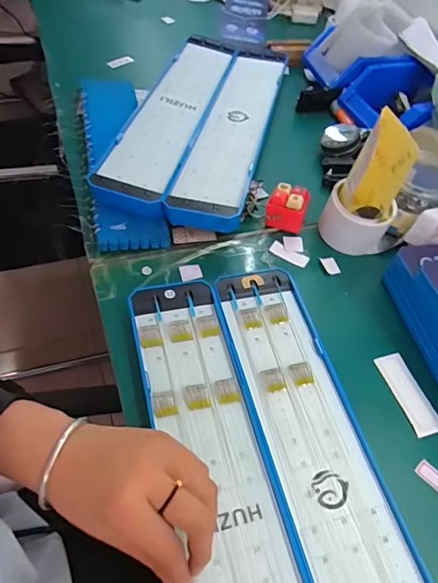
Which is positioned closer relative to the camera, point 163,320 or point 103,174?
point 163,320

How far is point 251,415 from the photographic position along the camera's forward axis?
1.318 feet

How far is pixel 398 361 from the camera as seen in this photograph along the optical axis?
17.87 inches

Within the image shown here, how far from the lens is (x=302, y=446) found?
0.387m

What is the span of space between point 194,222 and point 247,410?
0.738 feet

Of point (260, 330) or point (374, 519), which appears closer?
point (374, 519)

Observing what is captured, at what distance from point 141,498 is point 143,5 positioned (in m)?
1.219

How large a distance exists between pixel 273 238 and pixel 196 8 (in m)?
0.905

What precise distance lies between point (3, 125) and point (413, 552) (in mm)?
1345

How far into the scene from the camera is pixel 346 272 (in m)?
0.525

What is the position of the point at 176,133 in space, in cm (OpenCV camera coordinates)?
(-5.9, -21.6, 60.7)

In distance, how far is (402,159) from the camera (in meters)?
0.449

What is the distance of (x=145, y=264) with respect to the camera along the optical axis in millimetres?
501

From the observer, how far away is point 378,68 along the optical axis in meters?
0.711

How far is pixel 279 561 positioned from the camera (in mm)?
334

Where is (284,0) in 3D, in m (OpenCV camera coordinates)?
(0.152, -0.672, 1.019)

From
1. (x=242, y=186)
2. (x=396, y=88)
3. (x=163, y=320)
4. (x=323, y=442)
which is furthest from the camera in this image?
(x=396, y=88)

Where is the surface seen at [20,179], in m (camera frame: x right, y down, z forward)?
(-0.346, -0.196, 0.775)

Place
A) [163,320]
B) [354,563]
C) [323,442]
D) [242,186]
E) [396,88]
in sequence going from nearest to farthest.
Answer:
1. [354,563]
2. [323,442]
3. [163,320]
4. [242,186]
5. [396,88]

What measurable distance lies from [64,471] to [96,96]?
23.02 inches

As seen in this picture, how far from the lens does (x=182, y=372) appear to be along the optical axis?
41.6 cm

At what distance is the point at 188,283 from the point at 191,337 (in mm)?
64

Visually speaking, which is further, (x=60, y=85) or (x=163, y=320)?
(x=60, y=85)
